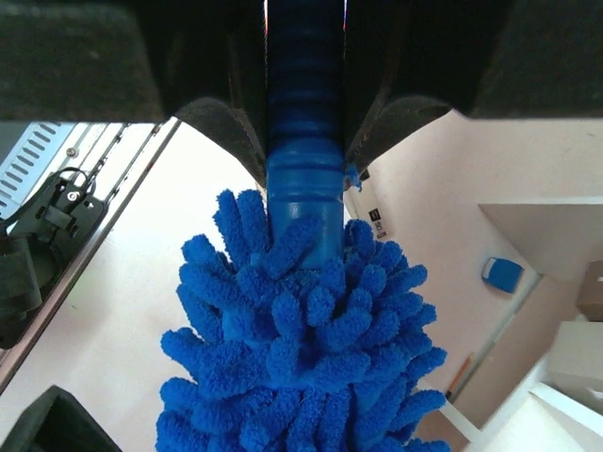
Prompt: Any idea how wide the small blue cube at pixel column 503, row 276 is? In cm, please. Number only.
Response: 5.3

